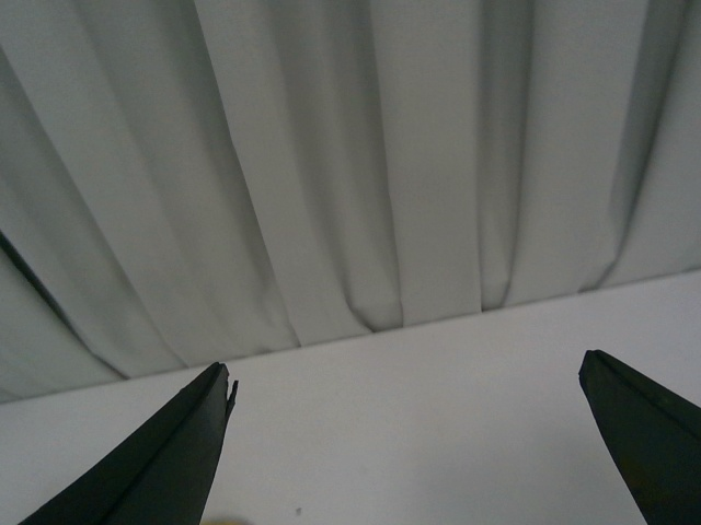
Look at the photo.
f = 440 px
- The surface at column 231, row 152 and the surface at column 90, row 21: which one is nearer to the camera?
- The surface at column 90, row 21.
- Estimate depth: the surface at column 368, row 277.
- 487 millimetres.
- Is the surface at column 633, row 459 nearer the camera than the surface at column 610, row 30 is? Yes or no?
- Yes.
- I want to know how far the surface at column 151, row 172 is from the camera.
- 368 millimetres.
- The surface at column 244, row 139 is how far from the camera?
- 354 millimetres.
